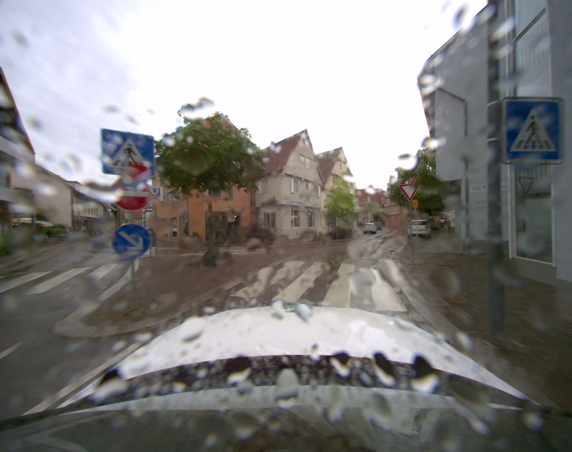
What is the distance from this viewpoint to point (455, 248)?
11148mm

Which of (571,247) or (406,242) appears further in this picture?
(406,242)

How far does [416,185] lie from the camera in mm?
8692

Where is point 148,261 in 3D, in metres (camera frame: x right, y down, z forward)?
(-6.46, 1.64, 9.75)

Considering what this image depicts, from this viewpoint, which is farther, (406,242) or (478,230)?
(406,242)

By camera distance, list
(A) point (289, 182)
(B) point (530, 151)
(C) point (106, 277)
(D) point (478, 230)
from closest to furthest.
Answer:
(B) point (530, 151) → (C) point (106, 277) → (D) point (478, 230) → (A) point (289, 182)

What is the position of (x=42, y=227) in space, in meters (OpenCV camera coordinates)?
(-26.26, 0.28, 22.76)

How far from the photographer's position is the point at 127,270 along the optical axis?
781 centimetres

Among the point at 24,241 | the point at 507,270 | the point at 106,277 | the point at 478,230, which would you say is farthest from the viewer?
the point at 24,241

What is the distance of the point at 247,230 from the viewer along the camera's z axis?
22.5 meters

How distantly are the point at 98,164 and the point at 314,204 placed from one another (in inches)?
880

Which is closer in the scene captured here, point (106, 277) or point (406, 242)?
point (106, 277)

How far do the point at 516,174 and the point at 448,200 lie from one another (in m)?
16.8

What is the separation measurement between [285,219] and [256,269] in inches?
546

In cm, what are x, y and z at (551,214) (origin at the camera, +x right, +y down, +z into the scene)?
(463, -17, 378)

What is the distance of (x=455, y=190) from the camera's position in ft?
41.5

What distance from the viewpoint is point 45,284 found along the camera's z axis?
6.05 meters

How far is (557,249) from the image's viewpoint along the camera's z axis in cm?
371

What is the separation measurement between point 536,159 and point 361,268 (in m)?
5.46

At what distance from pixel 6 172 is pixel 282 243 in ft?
80.9

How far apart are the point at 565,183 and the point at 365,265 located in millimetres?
5268

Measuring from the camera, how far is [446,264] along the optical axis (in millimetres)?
7692

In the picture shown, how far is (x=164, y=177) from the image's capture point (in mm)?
3897
